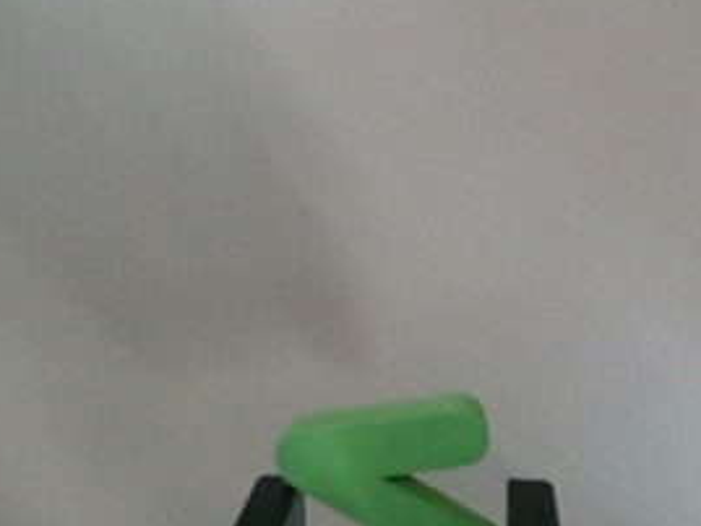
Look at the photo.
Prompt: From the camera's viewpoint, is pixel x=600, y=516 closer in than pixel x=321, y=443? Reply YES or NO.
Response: NO

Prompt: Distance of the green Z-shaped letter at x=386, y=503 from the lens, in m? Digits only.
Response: 0.156

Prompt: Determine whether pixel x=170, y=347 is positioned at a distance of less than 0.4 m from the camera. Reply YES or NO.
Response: YES

